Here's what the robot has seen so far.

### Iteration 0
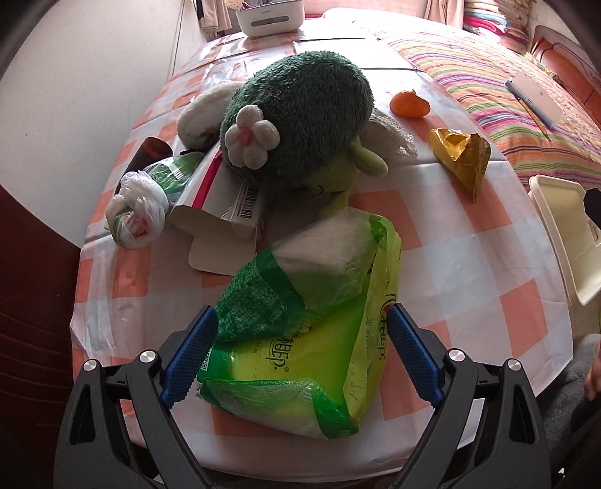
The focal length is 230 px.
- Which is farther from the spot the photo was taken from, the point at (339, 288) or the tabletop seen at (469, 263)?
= tabletop seen at (469, 263)
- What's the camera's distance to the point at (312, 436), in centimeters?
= 9.0
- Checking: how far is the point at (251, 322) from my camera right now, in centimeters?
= 11.9
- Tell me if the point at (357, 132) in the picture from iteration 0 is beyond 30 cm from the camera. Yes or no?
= No
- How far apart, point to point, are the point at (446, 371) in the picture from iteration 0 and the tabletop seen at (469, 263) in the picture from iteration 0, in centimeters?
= 11.7

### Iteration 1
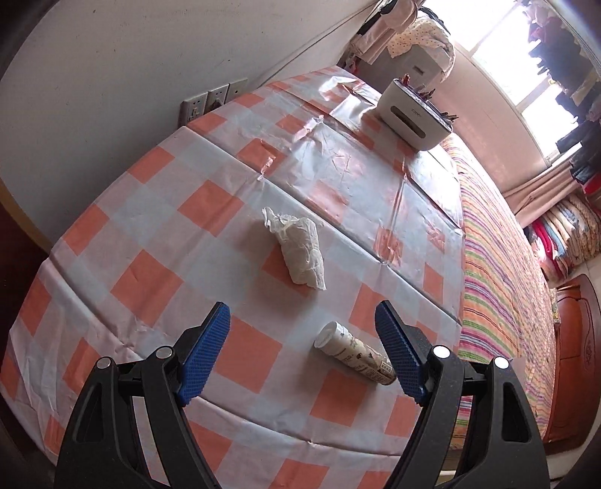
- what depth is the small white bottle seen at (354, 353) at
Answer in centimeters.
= 20.5
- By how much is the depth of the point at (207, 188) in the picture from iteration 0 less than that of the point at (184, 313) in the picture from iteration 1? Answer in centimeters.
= 3.9
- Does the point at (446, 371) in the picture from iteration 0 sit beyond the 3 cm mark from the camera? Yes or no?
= Yes

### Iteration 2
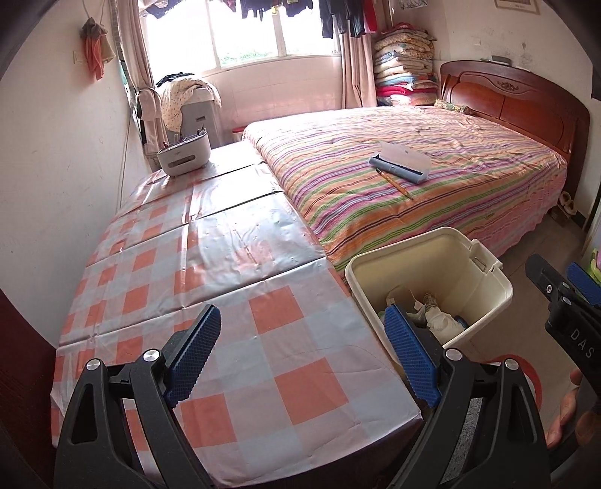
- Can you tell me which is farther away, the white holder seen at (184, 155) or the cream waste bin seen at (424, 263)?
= white holder
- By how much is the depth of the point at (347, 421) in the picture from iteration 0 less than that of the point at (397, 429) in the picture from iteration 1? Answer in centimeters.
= 12.8
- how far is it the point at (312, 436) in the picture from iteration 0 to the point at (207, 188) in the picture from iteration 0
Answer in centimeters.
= 16.5
